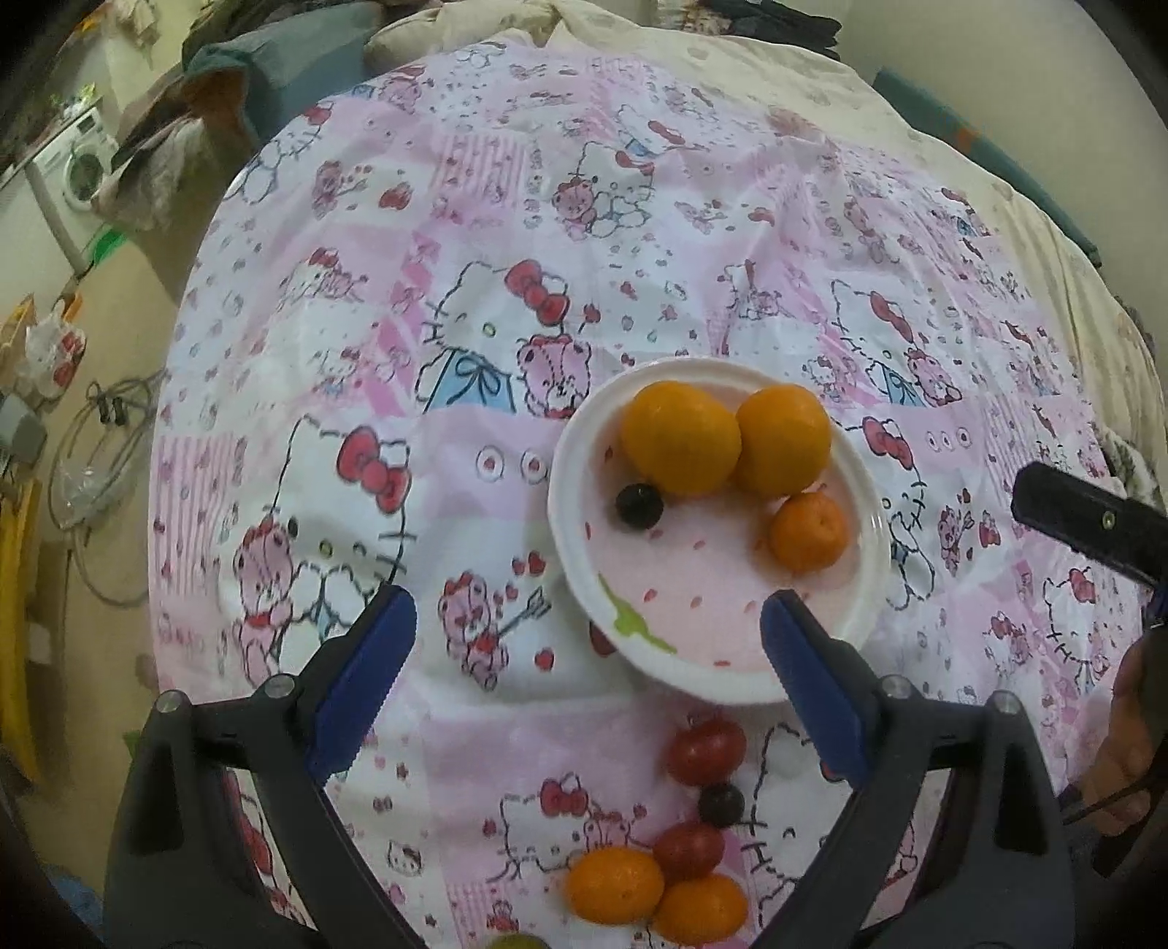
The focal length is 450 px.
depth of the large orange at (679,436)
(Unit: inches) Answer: 8.2 inches
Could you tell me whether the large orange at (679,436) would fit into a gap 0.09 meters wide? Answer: yes
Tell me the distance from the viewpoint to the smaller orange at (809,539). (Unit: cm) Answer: 21.1 centimeters
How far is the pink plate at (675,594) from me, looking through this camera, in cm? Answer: 21.7 centimeters
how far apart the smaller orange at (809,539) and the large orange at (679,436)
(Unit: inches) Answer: 3.5 inches
